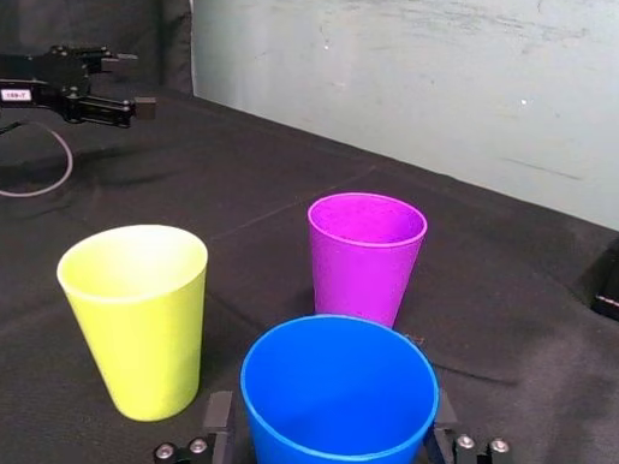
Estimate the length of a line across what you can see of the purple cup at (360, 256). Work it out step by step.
Real span ~ 5.4 cm
Endpoints: (311, 247), (413, 266)
Span in the image = sqrt((413 - 311)**2 + (266 - 247)**2) = 104 px
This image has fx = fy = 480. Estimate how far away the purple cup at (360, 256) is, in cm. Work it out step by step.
Distance from the camera = focal length * real span / span in the image = 480 * 5.4 / 104 = 24.9 cm
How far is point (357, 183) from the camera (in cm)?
51.2
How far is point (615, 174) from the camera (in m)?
0.645
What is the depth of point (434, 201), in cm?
47.8
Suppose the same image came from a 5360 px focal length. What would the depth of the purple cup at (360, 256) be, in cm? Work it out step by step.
Distance from the camera = focal length * real span / span in the image = 5360 * 5.4 / 104 = 278.3 cm
